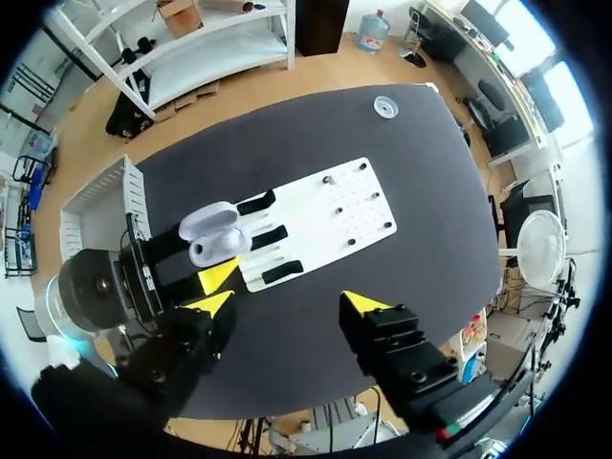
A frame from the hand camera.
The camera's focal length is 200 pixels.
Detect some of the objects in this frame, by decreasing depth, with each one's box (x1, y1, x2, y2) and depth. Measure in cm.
1. white pegboard: [238, 158, 397, 292], 35.5 cm
2. white pegboard: [123, 161, 151, 240], 31.7 cm

